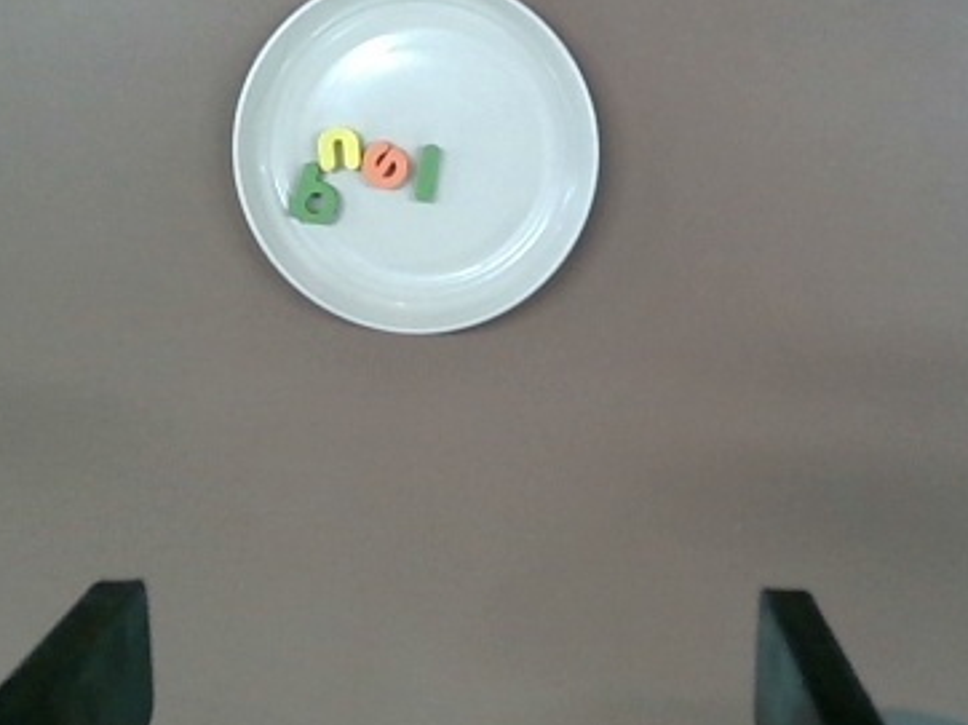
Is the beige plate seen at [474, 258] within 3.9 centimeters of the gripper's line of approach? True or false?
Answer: true
